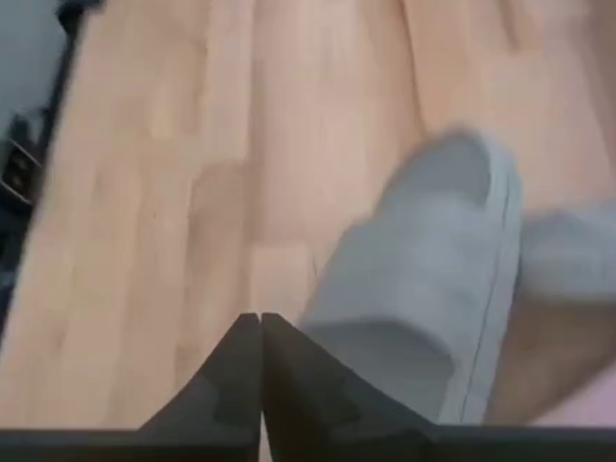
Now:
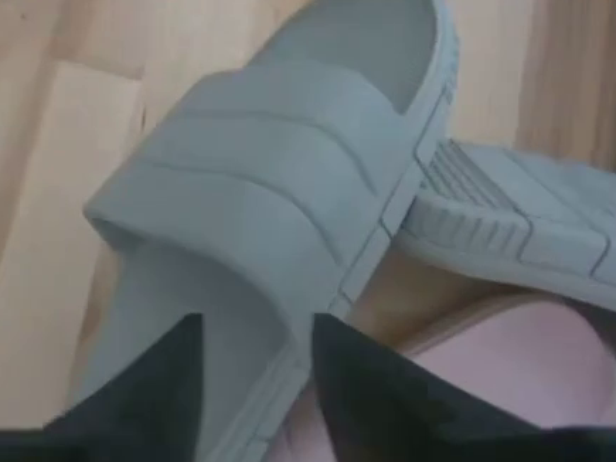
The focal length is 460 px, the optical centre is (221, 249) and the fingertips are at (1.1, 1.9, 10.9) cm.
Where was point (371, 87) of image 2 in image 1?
[459, 199]
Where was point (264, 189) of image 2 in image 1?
[410, 270]
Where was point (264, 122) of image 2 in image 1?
[398, 240]
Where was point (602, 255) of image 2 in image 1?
out of view
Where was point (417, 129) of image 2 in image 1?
[498, 217]
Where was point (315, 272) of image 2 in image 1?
[460, 312]
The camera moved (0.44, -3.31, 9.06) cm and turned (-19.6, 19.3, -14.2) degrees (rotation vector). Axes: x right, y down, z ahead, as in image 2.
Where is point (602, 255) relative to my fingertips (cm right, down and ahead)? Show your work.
Match in image 1: out of view, so can't triangulate
Depth: about 15.4 cm
Right of the camera: about 13.0 cm
Down from the camera: about 0.2 cm
Offset = (right, down, depth) - fingertips = (13.0, 0.2, 15.4) - (1.1, 1.9, 10.9) = (11.9, -1.7, 4.5) cm
Is that point where the fingertips would close? no
